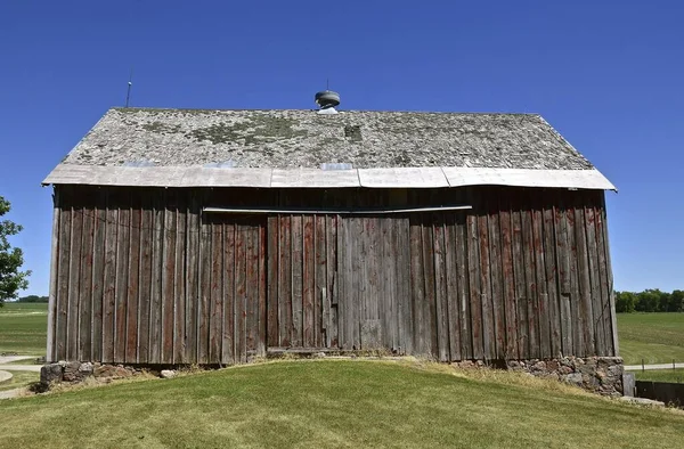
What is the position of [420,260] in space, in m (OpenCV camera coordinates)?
(2.24, 1.03, 17.02)

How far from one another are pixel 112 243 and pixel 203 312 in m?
3.15

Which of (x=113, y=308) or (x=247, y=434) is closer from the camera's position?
(x=247, y=434)

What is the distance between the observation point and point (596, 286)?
57.1ft

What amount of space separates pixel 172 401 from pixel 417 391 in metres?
4.86

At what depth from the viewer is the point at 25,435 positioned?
9.59 meters

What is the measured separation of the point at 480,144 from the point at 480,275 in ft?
15.4

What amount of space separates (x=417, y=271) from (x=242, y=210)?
5.28m

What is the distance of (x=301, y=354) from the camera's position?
16188 millimetres

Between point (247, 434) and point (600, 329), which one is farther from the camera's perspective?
point (600, 329)

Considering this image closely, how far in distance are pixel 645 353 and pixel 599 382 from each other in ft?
91.2

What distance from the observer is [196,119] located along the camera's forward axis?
807 inches

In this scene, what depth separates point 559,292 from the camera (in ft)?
56.9

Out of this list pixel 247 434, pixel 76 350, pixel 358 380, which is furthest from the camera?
pixel 76 350

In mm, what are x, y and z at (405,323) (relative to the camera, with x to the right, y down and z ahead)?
(1782, 2777, 16703)

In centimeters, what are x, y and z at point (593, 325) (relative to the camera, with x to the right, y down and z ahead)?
(734, 295, 1733)

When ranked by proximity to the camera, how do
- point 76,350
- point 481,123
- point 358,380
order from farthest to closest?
point 481,123, point 76,350, point 358,380

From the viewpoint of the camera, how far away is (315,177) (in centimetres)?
1705

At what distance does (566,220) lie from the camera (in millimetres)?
17578

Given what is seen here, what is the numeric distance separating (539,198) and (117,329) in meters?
12.6

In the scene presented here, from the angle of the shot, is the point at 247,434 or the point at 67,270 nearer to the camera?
the point at 247,434

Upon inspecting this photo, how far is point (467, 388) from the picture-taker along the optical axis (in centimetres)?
1289

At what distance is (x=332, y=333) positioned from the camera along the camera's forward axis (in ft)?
54.0
